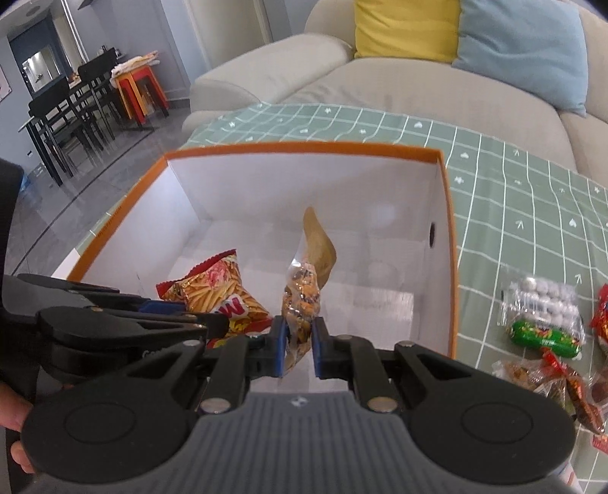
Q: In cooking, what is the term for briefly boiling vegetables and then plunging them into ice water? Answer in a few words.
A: Blanching
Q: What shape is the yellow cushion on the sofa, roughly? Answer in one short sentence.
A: The yellow cushion is roughly rectangular.
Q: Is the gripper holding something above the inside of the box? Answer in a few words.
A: Yes, a clear snack packet.
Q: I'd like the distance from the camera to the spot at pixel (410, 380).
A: About 70 mm.
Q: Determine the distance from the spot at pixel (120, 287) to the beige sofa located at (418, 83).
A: About 719 mm.
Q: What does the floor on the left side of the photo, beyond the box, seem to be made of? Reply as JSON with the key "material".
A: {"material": "polished stone or tile"}
